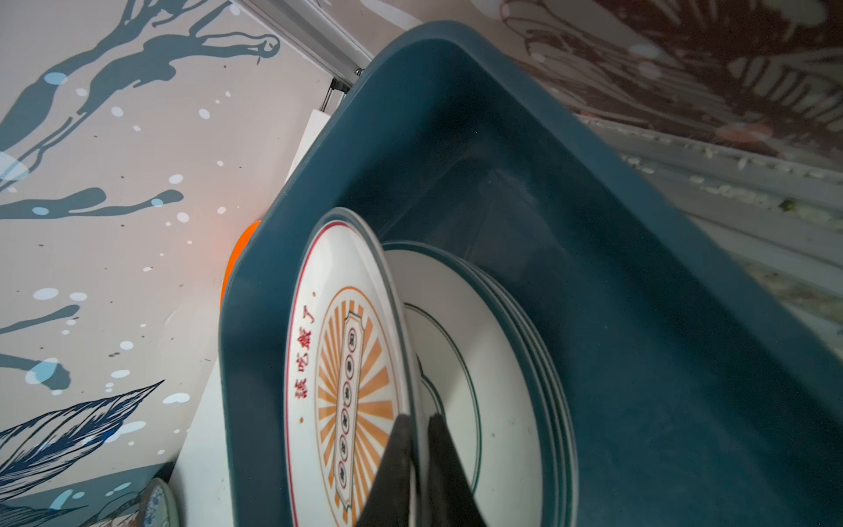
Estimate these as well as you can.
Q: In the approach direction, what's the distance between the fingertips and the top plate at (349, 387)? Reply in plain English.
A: The approach-axis offset between the TCP and the top plate at (349, 387) is 5.0 cm.
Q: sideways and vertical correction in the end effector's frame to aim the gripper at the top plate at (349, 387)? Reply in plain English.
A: To line the gripper up with the top plate at (349, 387) in its own frame, it should move 3.5 cm to the left and 3.9 cm down.
